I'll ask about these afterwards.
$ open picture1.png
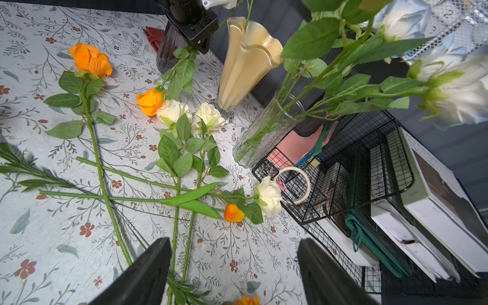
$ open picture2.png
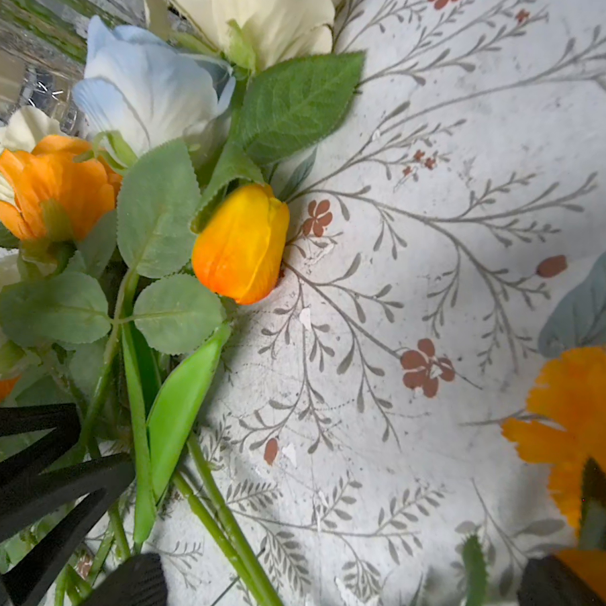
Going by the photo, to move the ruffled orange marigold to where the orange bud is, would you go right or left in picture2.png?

Right

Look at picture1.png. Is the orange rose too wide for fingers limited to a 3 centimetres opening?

Yes

